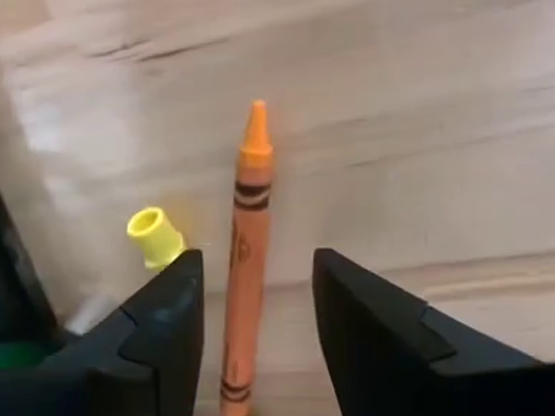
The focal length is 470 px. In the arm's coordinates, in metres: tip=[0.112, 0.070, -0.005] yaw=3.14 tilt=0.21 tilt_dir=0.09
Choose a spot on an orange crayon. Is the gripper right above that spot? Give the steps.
Orange crayon: pixel (248, 268)
Spot straight below the gripper: (263, 270)
Offset right in the image ~ -0.003 m
Offset up in the image ~ 0.000 m
Image right, in the arm's axes = (cos(yaw), sin(yaw)) = (cos(3.14), sin(3.14)) = (-1.000, 0.002)
Image up, in the arm's axes = (-sin(yaw), cos(yaw)) = (-0.002, -1.000)
Move = offset right * image right + offset up * image up = -0.003 * (-1.000, 0.002) + 0.000 * (-0.002, -1.000) = (0.003, 0.000) m
New position = tip + move = (0.112, 0.070) + (0.003, 0.000) = (0.115, 0.070) m
Distance to move = sqrt(0.003**2 + 0.000**2) = 0.003 m
Lined up (within 0.02 m)? 0.003 < 0.02, so yes
